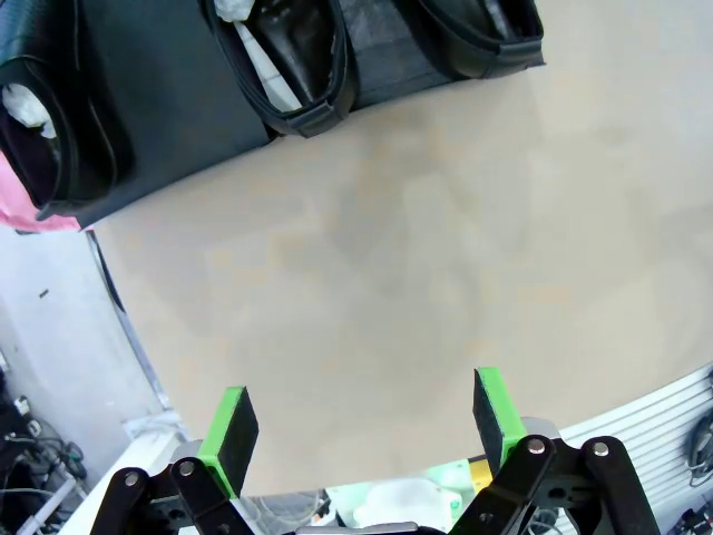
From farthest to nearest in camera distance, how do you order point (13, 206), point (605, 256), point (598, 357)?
point (13, 206) → point (598, 357) → point (605, 256)

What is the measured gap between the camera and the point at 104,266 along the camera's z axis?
1.389 metres

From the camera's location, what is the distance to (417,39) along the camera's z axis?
254mm

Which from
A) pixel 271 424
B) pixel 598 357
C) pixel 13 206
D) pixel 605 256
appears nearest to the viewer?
pixel 605 256

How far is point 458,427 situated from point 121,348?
1557 mm

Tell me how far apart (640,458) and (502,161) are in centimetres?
64.6

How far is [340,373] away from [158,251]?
230 millimetres

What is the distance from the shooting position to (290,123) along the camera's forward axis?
20.2cm

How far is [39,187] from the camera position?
9.06 inches

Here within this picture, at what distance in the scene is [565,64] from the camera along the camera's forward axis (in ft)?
1.008

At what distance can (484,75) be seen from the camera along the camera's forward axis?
0.714ft

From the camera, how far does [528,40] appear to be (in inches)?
6.67

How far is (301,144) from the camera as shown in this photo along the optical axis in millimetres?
349

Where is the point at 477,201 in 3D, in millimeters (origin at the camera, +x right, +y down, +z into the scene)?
(105, -66, 351)

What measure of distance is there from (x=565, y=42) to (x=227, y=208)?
0.361 meters

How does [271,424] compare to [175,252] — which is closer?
[175,252]

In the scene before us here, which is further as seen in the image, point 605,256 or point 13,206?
point 13,206

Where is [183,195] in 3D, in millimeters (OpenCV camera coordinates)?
(-175, -78, 370)

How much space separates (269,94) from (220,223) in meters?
0.165

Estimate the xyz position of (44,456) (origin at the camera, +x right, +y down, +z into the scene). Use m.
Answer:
(-1.979, 1.138, 1.778)

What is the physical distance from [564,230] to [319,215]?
0.233 metres

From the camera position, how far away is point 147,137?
28.9 centimetres

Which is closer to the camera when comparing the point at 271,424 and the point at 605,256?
the point at 605,256
